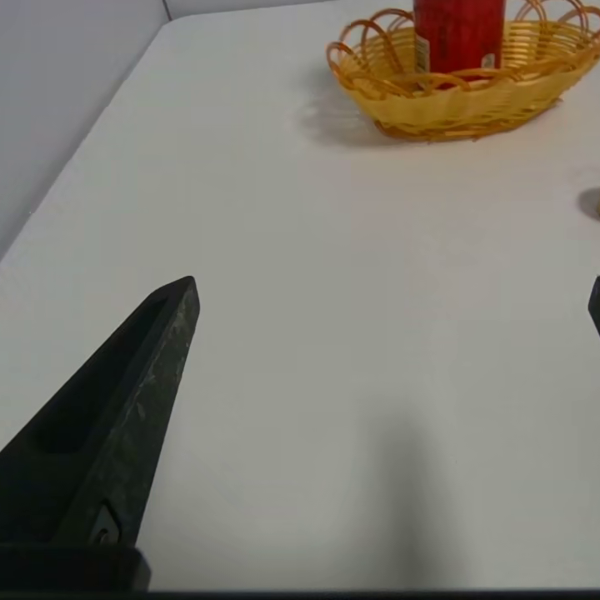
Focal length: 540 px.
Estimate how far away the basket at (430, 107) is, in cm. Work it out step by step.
Physical span ≈ 15.9 cm
Opposite edges: (337, 80), (596, 62)
Span in pixels = sqrt((596 - 337)^2 + (80 - 62)^2) = 260 px
Distance = focal length * physical span / span in pixels = 540 * 15.9 / 260 = 33.0 cm
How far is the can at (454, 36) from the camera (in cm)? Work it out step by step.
Physical span ≈ 5.5 cm
Opposite edges: (416, 36), (502, 36)
Span in pixels = 502 - 416 = 86 px
Distance = focal length * physical span / span in pixels = 540 * 5.5 / 86 = 34.5 cm
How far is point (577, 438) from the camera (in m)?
0.209
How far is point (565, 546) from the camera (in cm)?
18.5
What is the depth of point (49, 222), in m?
0.348
